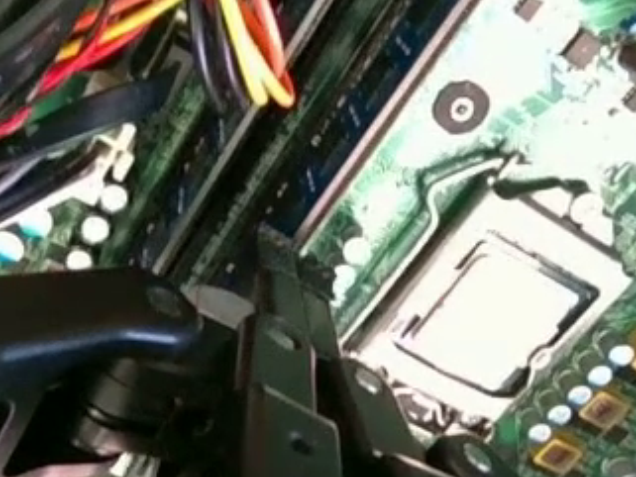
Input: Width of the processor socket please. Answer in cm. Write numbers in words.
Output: five centimetres
